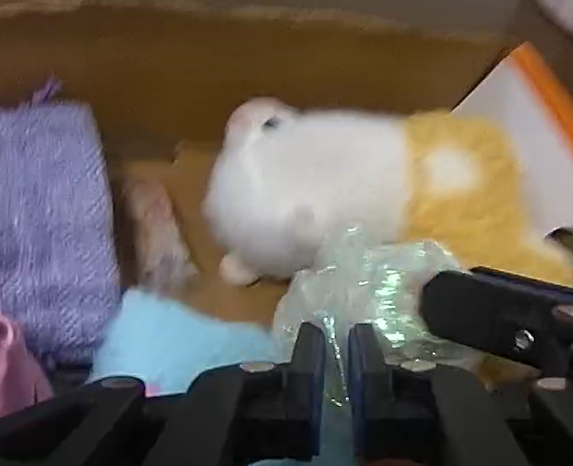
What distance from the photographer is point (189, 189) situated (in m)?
0.232

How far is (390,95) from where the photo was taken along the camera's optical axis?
0.812 feet

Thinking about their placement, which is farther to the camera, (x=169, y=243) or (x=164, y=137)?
(x=164, y=137)

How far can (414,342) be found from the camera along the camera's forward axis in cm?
15.7

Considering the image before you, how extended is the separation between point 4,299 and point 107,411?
0.095 metres

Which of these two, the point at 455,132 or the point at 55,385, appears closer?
the point at 55,385

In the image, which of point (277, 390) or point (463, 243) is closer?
point (277, 390)

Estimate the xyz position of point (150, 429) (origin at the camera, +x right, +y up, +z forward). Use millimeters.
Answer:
(-21, -29, 90)

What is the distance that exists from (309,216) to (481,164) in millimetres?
64

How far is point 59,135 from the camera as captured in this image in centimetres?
18.9

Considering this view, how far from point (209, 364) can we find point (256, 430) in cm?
6.5

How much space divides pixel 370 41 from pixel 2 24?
0.129m

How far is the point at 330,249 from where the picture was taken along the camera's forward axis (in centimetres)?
17.3

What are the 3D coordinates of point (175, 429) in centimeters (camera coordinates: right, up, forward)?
(-1.5, -2.7, 8.3)

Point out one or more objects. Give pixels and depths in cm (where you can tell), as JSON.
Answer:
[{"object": "crumpled clear plastic bag", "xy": [368, 287]}, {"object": "open cardboard box", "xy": [89, 41], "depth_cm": 18.9}]

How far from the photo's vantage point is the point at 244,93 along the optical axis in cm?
22.4

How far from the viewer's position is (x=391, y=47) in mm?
228

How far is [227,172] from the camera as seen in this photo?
0.642ft
